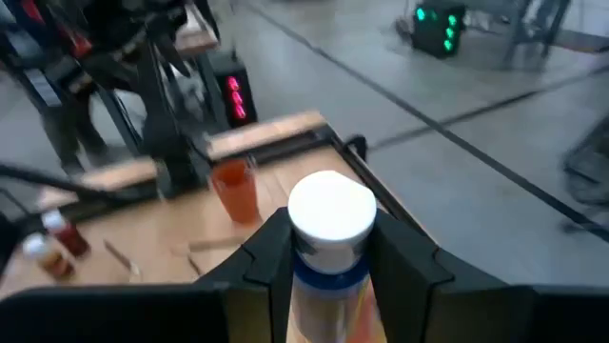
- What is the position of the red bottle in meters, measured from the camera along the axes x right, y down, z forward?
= [-0.427, 0.106, 0.542]
